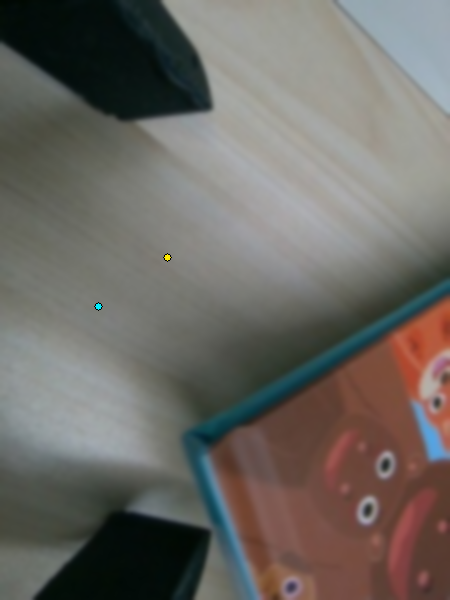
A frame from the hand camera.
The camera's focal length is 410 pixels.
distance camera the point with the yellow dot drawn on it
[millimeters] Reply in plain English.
From where the picture was taken, the point with the yellow dot drawn on it is about 101 mm away.
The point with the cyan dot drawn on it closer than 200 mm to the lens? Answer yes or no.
Yes.
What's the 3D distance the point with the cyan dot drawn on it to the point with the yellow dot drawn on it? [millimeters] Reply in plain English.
The distance separating the point with the cyan dot drawn on it and the point with the yellow dot drawn on it is roughly 20 mm.
